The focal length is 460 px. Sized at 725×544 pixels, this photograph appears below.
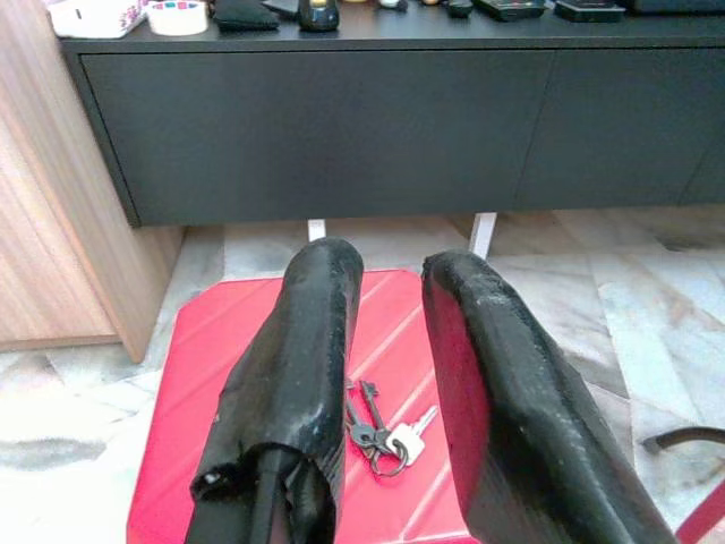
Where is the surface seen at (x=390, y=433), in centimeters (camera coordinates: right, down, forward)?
(2.2, 11.7, 31.3)

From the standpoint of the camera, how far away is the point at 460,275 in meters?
0.079

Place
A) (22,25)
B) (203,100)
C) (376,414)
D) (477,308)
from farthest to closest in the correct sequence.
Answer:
(203,100) → (22,25) → (376,414) → (477,308)

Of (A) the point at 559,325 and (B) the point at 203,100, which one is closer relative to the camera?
(B) the point at 203,100

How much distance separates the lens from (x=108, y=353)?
0.908m

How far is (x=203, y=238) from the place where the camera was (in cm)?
119.4

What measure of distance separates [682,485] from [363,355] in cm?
69.4

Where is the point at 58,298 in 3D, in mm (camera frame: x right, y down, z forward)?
(-504, 57, 762)

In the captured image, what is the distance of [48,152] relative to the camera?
2.061ft

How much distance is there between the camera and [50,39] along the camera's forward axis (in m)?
0.649

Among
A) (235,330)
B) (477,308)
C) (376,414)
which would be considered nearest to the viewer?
(477,308)

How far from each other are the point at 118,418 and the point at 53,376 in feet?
0.587

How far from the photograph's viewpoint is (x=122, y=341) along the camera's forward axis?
2.737 ft

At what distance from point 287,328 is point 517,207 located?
937mm

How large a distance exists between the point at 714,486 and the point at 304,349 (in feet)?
3.123

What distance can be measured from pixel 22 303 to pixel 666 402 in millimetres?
1161

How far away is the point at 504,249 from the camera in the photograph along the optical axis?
116.6 centimetres

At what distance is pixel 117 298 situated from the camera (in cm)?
79.9

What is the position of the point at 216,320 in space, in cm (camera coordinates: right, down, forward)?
(-12.7, 4.9, 40.6)

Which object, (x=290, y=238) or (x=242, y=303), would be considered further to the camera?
(x=290, y=238)

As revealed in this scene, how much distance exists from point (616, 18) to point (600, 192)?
318mm

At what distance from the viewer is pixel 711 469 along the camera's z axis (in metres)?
0.749

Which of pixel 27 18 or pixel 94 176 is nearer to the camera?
pixel 27 18
